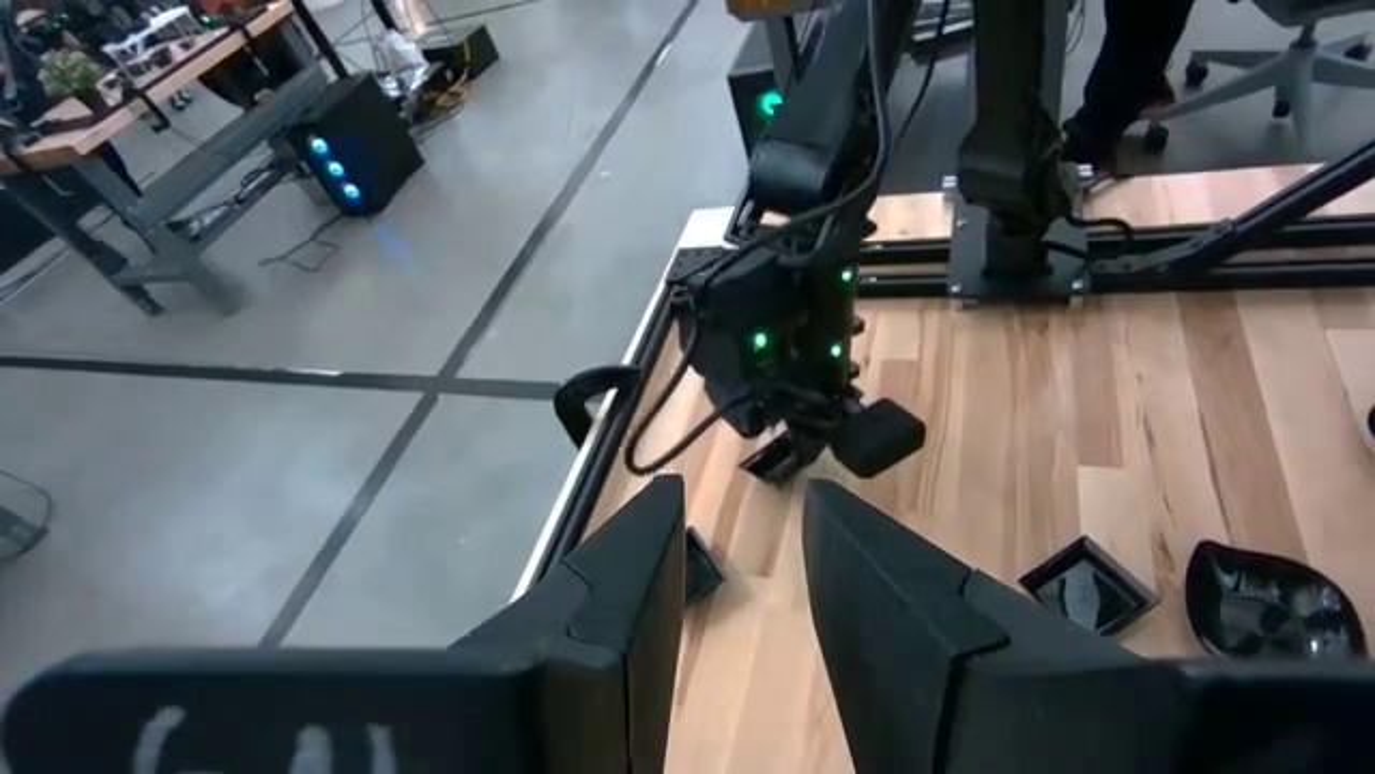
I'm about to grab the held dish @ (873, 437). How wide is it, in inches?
It measures about 1.7 in.

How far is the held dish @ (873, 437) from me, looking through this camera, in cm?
47.1 cm from the camera.

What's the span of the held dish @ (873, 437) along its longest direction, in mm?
Somewhere around 60 mm.

